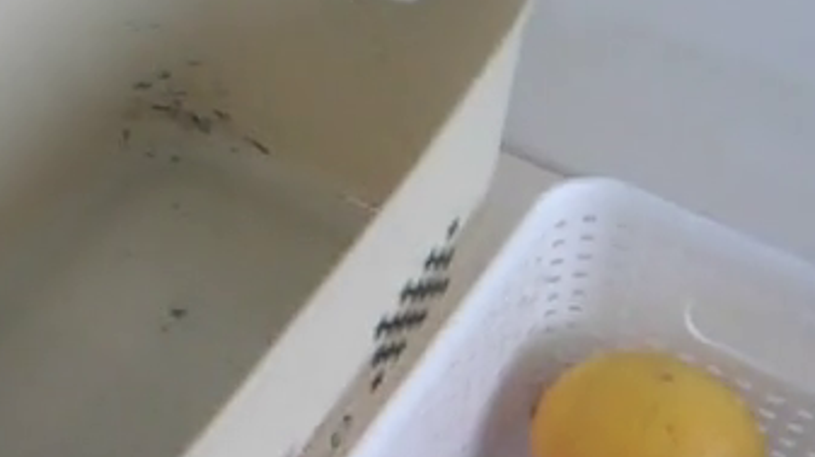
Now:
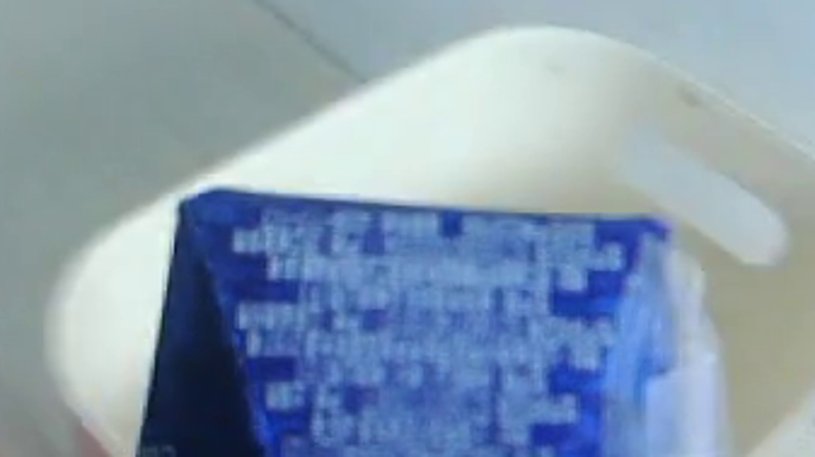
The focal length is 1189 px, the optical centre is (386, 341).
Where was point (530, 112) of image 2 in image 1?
out of view
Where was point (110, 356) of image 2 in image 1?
out of view
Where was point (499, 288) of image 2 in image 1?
out of view
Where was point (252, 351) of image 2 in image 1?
out of view
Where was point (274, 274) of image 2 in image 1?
out of view
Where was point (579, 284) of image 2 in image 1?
out of view
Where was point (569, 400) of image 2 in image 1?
out of view
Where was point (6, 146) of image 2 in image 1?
out of view
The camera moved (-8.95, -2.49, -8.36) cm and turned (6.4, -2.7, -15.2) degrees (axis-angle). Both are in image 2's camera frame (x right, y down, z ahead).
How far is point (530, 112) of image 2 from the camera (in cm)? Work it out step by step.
Match in image 1: out of view, so can't triangulate
Depth by eye ≈ 45.3 cm
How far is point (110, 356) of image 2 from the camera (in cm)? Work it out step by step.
Match in image 1: out of view, so can't triangulate
Depth by eye ≈ 35.5 cm
